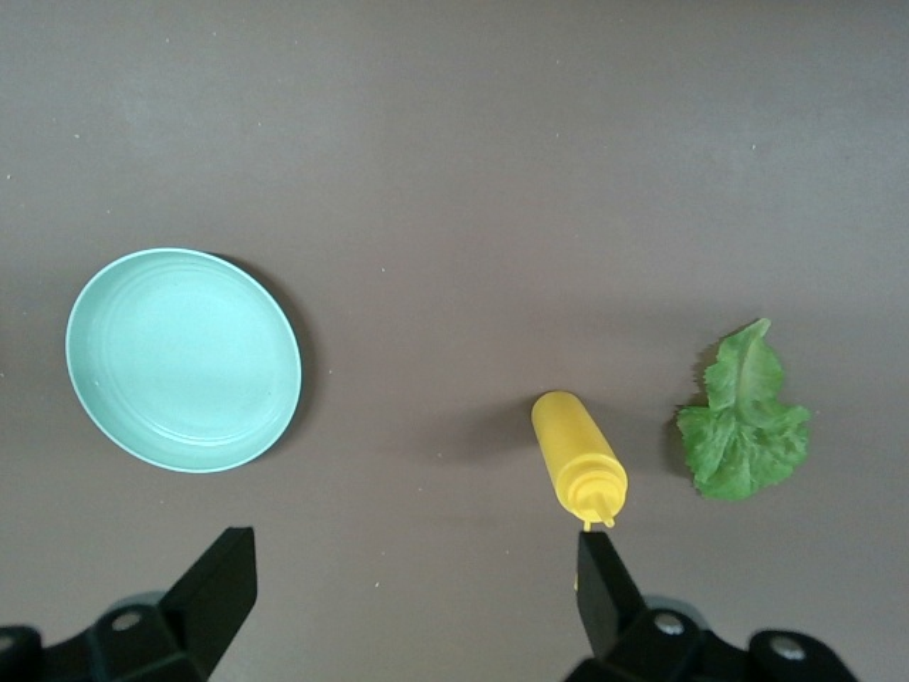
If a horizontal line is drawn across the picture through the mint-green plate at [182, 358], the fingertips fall below it.
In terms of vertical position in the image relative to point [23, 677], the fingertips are further up.
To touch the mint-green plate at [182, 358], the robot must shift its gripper 0.229 metres left, 0.009 metres up and 0.323 metres forward.
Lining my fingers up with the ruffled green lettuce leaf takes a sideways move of 0.269 metres right.
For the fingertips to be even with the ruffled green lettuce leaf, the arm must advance 0.316 metres.
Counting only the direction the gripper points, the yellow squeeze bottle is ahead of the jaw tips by 0.197 metres.
